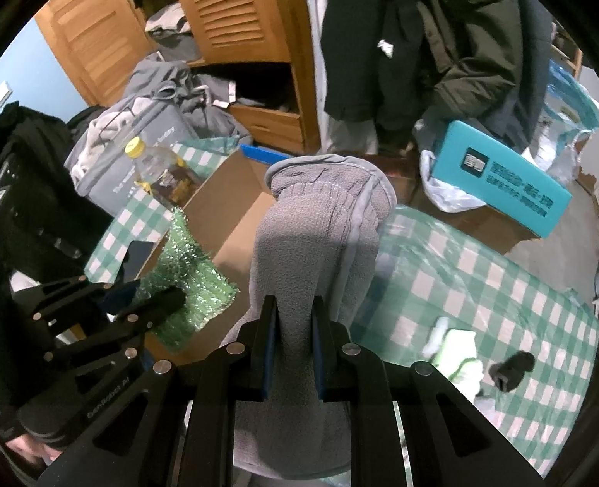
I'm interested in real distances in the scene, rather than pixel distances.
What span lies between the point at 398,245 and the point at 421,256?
0.126 feet

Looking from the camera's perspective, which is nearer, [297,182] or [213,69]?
[297,182]

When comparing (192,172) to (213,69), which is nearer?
(192,172)

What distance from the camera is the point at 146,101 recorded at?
1.527 ft

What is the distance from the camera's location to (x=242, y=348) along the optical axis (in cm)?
7.6

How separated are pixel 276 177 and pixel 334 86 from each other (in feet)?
1.42

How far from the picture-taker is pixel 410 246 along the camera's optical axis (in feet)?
1.03

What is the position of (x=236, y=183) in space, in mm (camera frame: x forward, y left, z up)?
(344, 95, 90)

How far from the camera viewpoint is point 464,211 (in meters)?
0.45

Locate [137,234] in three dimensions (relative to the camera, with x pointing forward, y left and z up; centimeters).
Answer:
(42.3, 34.2, 1.9)

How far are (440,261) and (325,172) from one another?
0.838ft

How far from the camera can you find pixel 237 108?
81.9cm

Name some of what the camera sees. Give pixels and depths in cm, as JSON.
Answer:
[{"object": "green-and-white checked cloth", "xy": [477, 280], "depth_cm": 28.3}, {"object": "grey fleece glove", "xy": [322, 234], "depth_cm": 12.4}]

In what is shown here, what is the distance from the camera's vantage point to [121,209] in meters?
0.45

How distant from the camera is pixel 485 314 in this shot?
0.27m

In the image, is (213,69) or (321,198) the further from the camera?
(213,69)

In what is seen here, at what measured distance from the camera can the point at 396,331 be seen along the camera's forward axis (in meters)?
0.27

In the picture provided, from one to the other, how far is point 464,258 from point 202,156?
1.763 ft
